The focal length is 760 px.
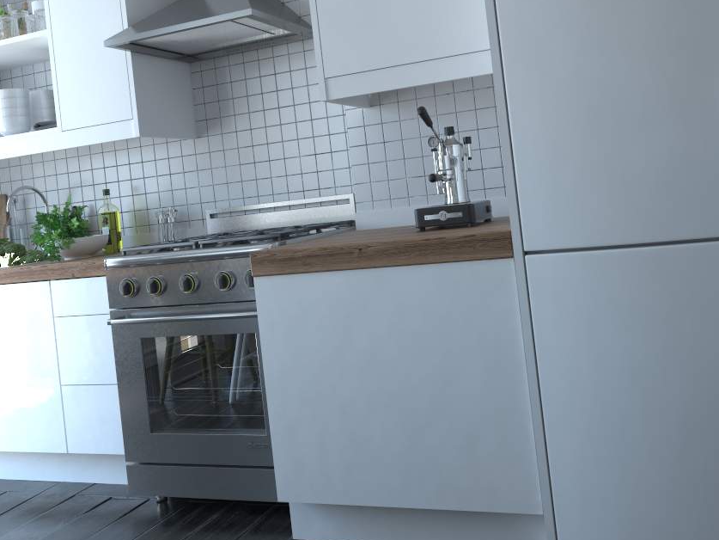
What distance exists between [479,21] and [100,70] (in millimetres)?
1574

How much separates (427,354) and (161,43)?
1701mm

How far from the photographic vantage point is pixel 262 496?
2.57m

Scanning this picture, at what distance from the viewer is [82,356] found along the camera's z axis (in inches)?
118

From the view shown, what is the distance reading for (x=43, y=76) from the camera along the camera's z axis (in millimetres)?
3553

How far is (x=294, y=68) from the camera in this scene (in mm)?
3039

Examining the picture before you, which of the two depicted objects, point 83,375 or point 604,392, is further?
point 83,375

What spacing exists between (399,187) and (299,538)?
1213 mm

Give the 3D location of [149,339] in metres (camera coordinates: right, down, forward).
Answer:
(-0.72, 0.23, 2.68)

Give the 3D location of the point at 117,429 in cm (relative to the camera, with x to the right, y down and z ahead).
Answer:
(-91, 59, 297)

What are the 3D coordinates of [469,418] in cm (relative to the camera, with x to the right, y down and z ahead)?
(29, 39, 206)

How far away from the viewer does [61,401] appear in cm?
306

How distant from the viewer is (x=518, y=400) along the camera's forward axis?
1999mm

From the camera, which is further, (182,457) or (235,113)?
(235,113)

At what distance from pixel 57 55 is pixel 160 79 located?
0.42 metres

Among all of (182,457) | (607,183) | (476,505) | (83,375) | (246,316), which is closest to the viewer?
(607,183)

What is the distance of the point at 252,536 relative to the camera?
246cm

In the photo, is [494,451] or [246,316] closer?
[494,451]

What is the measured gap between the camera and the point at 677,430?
1829 millimetres

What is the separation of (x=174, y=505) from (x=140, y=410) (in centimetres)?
36

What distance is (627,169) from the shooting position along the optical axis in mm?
1782

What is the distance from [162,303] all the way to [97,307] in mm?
446

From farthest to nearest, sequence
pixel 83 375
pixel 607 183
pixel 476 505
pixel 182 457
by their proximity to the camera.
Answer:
pixel 83 375, pixel 182 457, pixel 476 505, pixel 607 183
